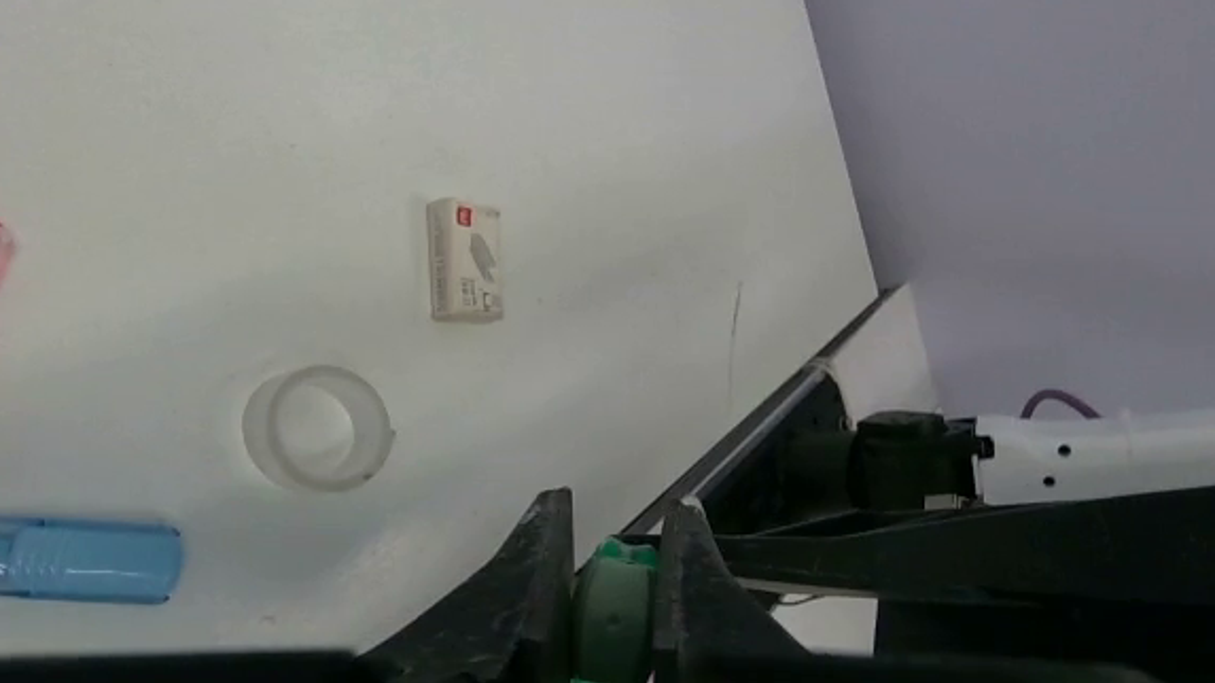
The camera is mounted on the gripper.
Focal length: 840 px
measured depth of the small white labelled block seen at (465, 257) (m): 0.377
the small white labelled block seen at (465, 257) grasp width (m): 0.033
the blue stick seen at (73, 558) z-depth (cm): 25.5
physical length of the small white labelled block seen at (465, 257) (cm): 5.5
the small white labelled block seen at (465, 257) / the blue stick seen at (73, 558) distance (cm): 19.3
